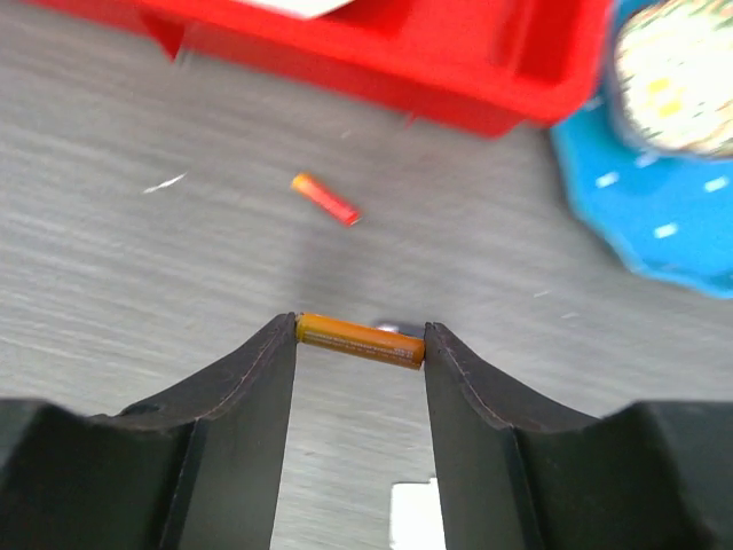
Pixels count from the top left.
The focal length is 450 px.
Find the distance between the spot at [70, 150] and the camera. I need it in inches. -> About 10.4 inches.
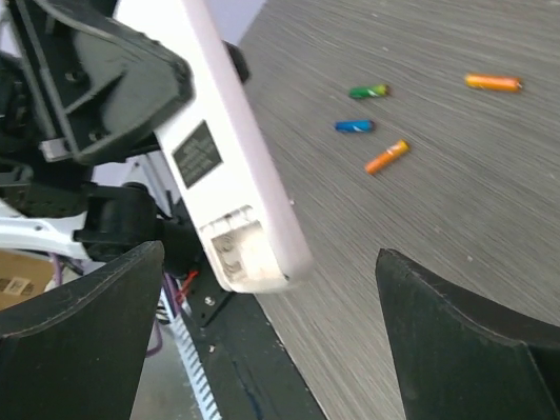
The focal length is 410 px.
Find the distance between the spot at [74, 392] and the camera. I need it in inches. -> About 3.3 inches.
